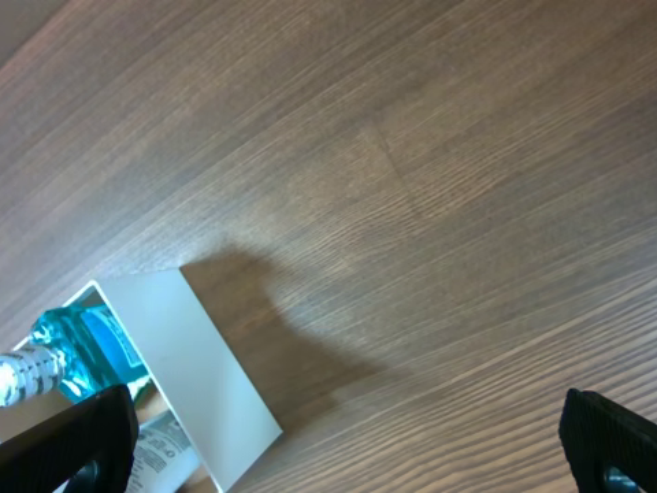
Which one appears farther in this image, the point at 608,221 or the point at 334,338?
the point at 334,338

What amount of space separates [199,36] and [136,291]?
241 mm

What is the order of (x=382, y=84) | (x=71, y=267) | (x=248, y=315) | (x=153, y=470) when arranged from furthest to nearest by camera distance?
(x=71, y=267) → (x=248, y=315) → (x=382, y=84) → (x=153, y=470)

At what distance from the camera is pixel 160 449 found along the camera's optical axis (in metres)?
0.33

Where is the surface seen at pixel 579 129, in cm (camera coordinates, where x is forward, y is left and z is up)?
(32.4, -19.2, 8.9)

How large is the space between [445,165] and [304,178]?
0.404 ft

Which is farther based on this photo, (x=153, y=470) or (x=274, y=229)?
(x=274, y=229)

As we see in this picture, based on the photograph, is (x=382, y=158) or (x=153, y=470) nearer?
(x=153, y=470)

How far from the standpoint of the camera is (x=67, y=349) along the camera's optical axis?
1.032 ft

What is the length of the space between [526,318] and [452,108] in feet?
0.58

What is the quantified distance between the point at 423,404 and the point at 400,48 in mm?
299

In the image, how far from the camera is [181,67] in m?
0.43

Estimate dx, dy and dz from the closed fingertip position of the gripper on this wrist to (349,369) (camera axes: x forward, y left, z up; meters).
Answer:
(0.296, -0.013, -0.073)

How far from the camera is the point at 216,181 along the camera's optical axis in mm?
424

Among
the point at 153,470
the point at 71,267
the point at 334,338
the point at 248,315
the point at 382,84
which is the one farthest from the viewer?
the point at 71,267

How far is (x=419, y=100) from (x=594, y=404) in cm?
31.9

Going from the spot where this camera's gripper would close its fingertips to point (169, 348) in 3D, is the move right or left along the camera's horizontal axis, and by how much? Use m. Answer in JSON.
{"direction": "left", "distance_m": 0.133}

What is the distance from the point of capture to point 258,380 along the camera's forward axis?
420 mm

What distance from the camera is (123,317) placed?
345 millimetres

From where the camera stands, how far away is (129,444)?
96 millimetres

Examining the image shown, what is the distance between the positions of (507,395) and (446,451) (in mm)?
71

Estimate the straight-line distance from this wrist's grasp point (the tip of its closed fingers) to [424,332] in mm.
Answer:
286

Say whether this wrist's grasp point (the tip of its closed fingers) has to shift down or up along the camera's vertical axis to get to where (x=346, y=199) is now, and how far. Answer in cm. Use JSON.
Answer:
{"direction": "up", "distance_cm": 7.5}

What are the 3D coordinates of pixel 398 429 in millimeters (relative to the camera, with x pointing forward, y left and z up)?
(379, -61, -158)

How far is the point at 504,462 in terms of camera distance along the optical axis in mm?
352

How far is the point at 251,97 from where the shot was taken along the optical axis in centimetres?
40.9

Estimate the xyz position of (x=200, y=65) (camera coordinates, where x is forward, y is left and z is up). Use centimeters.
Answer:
(42.4, 11.9, 17.0)
